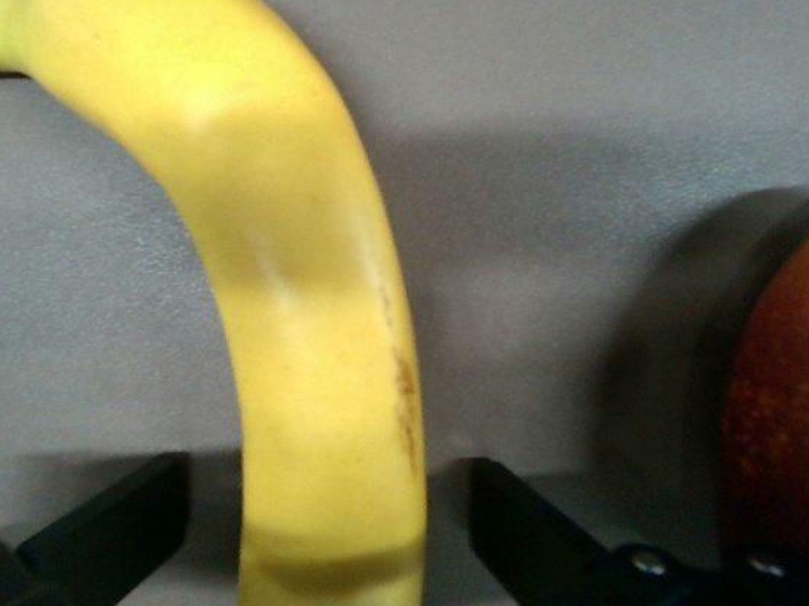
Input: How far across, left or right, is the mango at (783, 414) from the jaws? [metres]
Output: 0.081 metres to the right
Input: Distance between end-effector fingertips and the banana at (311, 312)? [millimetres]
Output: 88 millimetres
